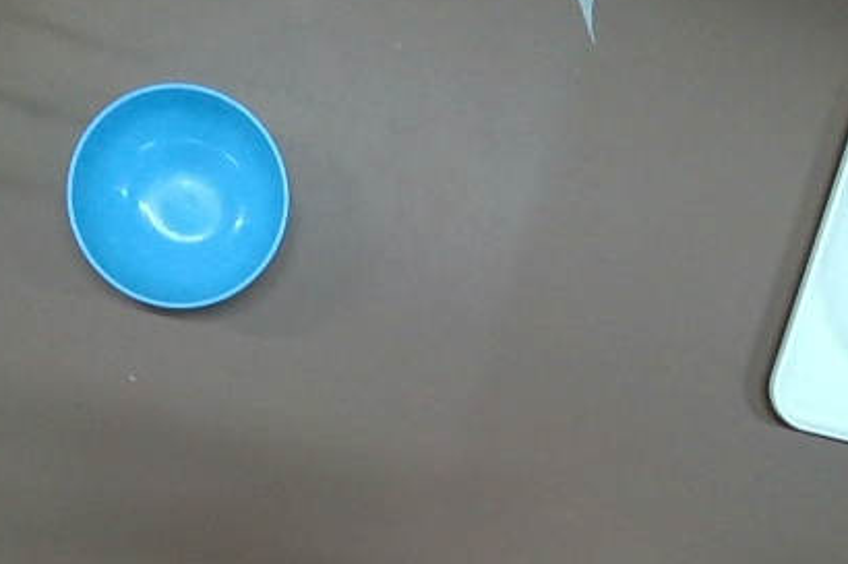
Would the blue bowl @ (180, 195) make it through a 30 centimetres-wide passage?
Yes.
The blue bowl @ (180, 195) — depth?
Around 522 millimetres.
